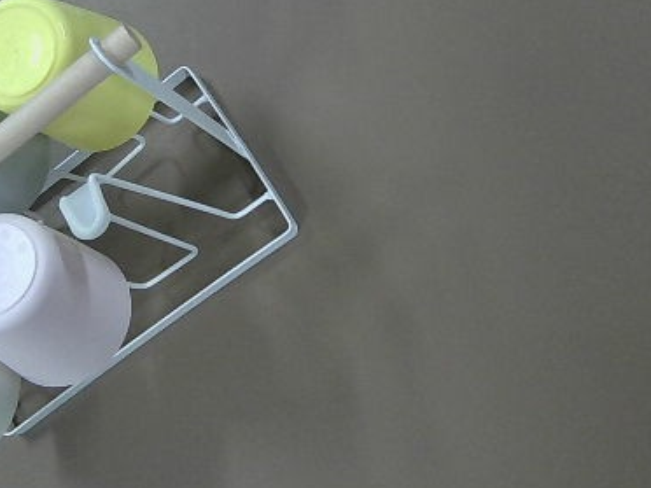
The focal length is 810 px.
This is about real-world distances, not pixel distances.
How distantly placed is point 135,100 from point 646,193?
272 mm

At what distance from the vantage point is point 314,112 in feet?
1.622

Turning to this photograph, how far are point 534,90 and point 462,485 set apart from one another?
21.9 centimetres

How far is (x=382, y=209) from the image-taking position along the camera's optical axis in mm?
477

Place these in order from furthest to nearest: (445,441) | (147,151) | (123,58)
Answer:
(147,151), (445,441), (123,58)

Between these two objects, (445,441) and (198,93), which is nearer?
(445,441)

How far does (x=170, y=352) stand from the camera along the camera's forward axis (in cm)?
49.6

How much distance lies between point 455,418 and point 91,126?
0.811 ft

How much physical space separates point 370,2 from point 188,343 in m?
0.236

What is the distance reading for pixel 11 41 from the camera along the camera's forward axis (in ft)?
1.187

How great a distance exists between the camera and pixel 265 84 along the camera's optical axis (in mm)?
504

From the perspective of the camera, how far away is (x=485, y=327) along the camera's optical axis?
454mm

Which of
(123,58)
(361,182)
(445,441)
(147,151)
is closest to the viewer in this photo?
(123,58)

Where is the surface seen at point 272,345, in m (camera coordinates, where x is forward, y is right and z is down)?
(0.482, -0.032, 0.059)

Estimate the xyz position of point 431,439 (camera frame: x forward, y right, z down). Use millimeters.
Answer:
(454, 56, 105)

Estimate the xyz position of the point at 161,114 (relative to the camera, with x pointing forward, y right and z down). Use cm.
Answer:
(51.6, -10.6, -8.4)

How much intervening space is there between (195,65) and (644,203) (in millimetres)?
278

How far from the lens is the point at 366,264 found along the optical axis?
18.67 inches

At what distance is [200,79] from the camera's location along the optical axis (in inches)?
20.05

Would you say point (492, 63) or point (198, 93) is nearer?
point (492, 63)

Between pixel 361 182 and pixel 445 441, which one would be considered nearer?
pixel 445 441

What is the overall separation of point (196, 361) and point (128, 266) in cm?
7.5

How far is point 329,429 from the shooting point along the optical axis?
0.467m
